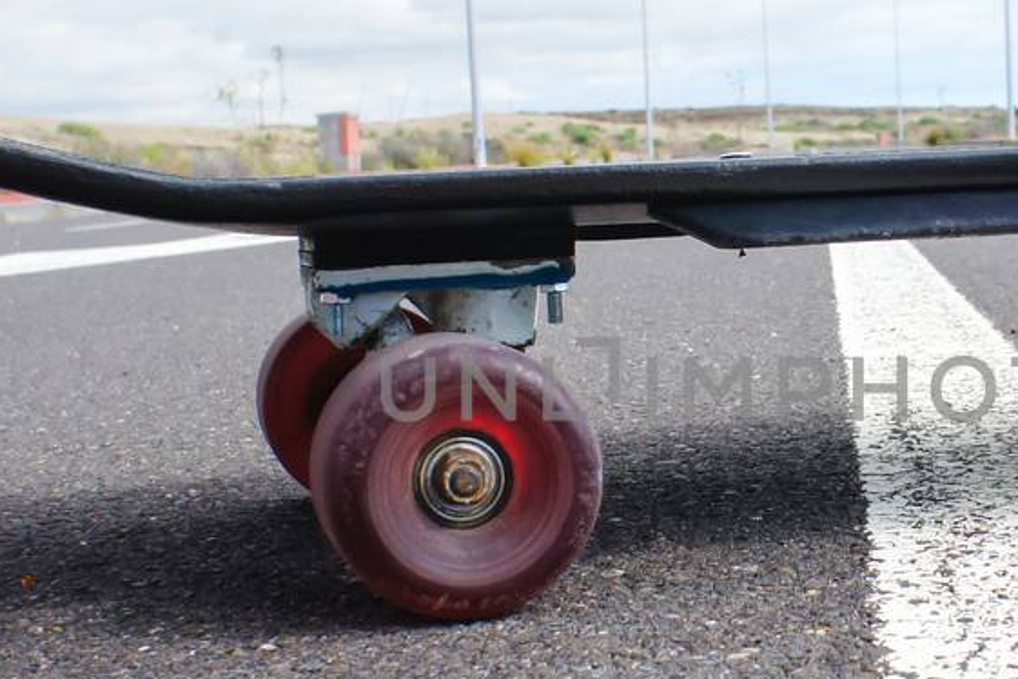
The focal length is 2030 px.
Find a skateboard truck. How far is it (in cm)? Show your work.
Location: (432, 296)
Edge pixels: (307, 300), (567, 296)
Size in pixels = √((567 − 307)² + (300 − 296)²) = 260 px
Real size ≈ 7.4 cm
Depth = focal length × real size ÷ size in pixels = 2030 × 7.4 ÷ 260 = 57.8 cm
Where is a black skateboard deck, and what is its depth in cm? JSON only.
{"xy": [755, 187], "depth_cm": 57.4}
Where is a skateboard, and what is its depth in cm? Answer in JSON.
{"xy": [510, 238], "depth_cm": 58.3}
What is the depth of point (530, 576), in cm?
53.0
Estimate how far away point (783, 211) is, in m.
0.588
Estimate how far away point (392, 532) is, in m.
0.520
